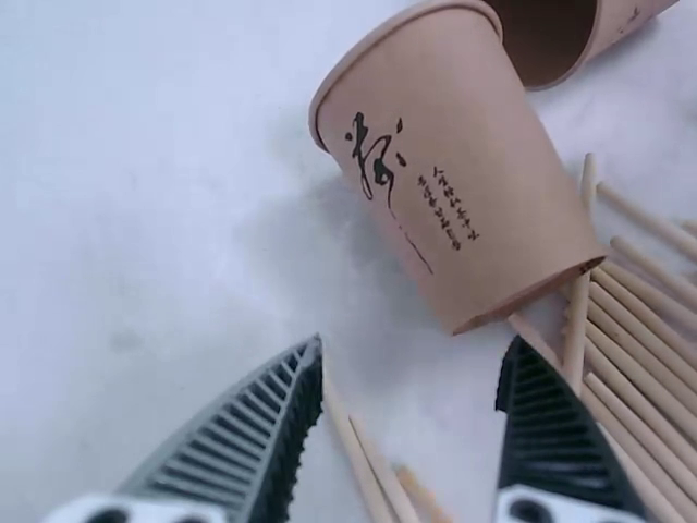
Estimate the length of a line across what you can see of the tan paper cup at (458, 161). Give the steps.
True size ≈ 5.2 cm
Edges: (370, 211), (536, 118)
Apparent size = sqrt((536 - 370)^2 + (211 - 118)^2) = 190 px
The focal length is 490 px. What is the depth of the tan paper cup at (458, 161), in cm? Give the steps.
Distance = focal length * true size / apparent size = 490 * 5.2 / 190 = 13.4 cm
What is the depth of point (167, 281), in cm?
18.0
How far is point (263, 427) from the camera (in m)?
0.092
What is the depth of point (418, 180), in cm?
13.0
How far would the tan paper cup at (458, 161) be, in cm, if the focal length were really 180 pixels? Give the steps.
Distance = focal length * true size / apparent size = 180 * 5.2 / 190 = 4.9 cm
